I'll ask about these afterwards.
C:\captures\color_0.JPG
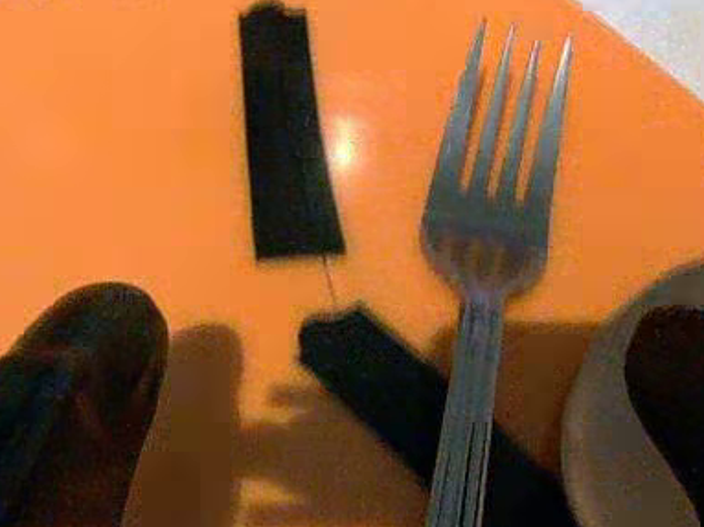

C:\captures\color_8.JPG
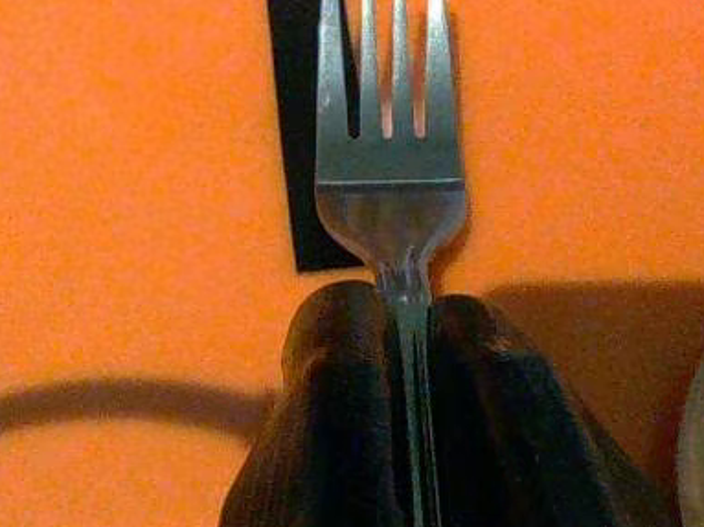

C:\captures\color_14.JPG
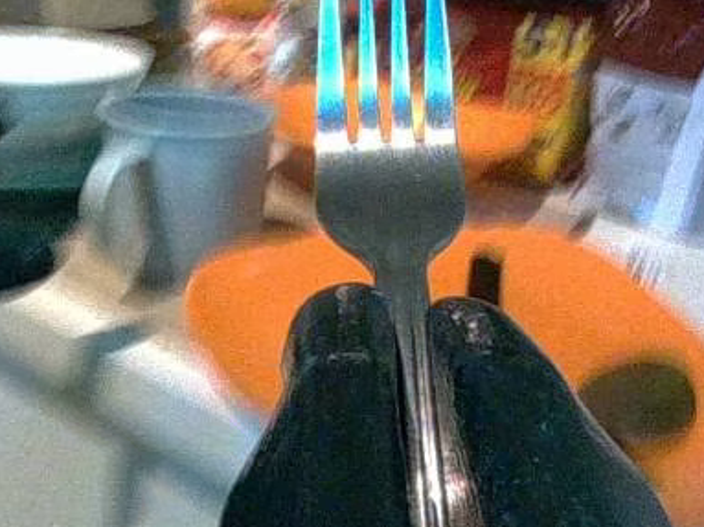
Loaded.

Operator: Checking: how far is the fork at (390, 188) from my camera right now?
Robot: 125 millimeters
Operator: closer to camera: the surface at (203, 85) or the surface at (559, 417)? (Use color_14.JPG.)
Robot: the surface at (559, 417)
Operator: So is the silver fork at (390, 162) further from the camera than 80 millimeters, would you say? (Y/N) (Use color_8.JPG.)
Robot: Y
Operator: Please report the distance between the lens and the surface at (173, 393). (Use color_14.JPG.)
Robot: 267 millimeters
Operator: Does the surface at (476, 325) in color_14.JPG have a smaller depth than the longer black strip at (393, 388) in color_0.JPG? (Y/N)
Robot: Y
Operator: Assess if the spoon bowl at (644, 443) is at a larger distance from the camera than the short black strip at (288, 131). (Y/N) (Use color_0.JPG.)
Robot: N
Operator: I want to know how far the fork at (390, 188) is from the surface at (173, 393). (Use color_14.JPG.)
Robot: 169 millimeters
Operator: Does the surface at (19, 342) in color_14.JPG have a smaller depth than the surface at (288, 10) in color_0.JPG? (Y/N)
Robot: N
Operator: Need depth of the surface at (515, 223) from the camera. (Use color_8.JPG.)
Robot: 117 millimeters
